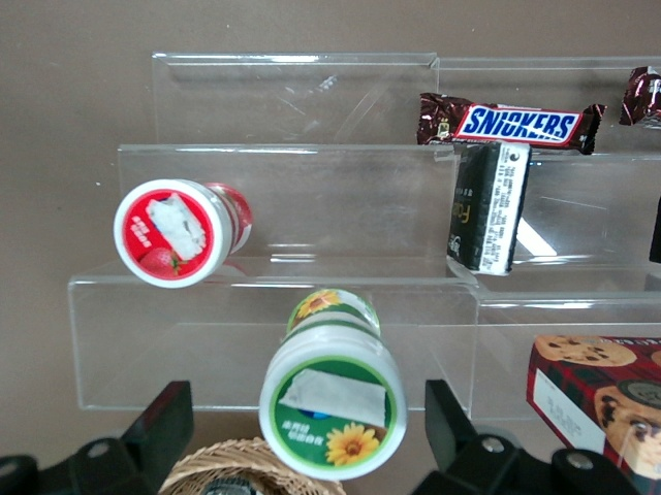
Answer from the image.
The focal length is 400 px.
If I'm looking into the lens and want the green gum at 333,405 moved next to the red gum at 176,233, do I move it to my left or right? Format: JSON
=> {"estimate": "right"}
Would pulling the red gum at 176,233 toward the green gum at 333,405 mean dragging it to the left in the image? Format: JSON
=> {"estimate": "no"}
